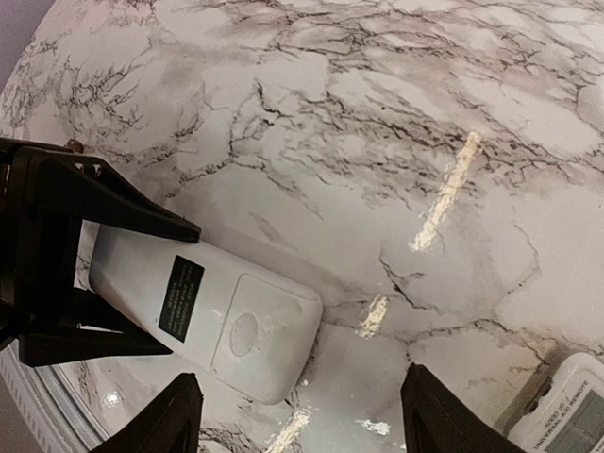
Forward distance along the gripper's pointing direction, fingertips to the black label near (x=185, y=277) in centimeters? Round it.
5

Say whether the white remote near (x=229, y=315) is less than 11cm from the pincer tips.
Yep.

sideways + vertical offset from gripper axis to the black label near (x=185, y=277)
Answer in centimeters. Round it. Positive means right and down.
(-5, -1)

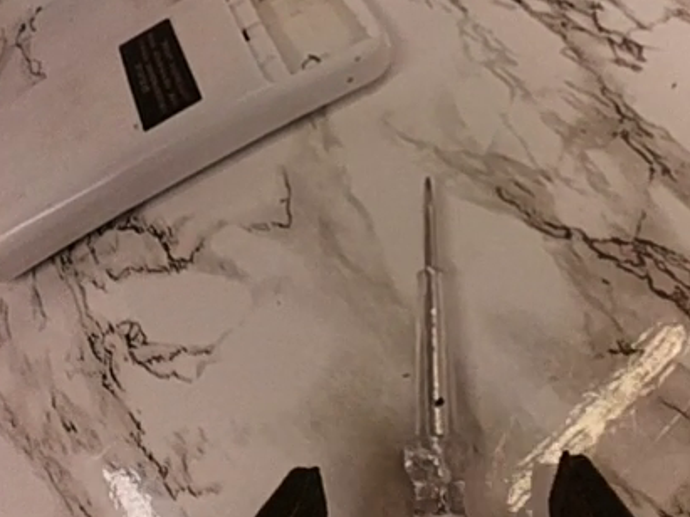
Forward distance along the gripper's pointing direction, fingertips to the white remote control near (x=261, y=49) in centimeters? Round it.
8

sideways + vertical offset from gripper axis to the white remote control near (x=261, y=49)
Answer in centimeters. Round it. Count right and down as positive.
(-4, -6)

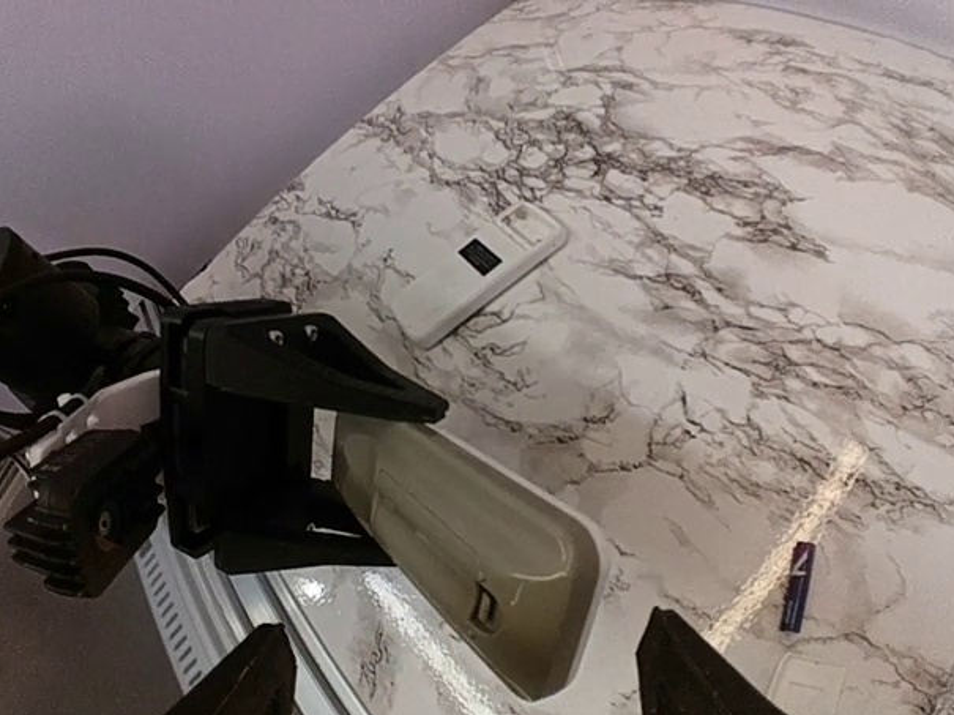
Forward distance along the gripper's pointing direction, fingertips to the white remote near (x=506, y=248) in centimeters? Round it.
31

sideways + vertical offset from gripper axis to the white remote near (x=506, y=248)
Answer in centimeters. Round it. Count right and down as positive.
(+3, +0)

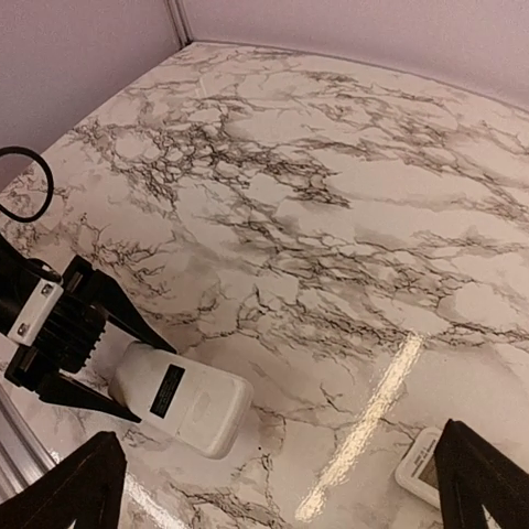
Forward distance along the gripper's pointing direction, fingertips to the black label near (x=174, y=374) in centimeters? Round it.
13

